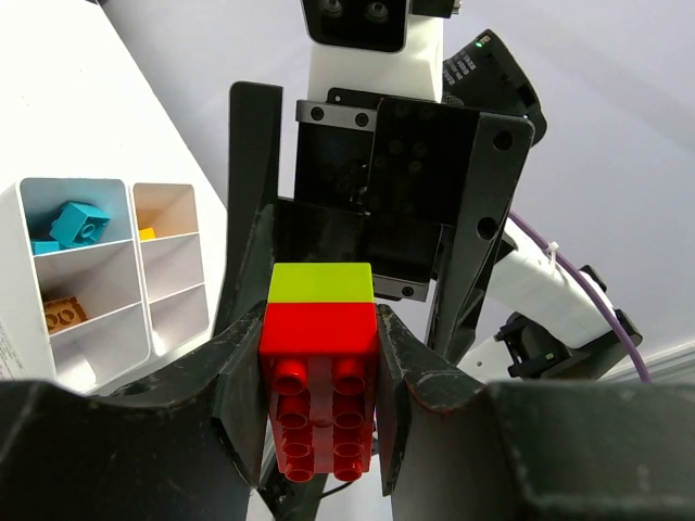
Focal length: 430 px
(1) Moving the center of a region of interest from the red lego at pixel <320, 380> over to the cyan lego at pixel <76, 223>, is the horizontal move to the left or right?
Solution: left
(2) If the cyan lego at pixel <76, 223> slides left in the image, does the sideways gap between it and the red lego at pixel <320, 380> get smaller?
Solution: no
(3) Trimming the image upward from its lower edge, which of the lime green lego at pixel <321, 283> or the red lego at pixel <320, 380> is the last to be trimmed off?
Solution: the lime green lego
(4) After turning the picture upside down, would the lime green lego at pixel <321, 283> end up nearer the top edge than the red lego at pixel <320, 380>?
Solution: no
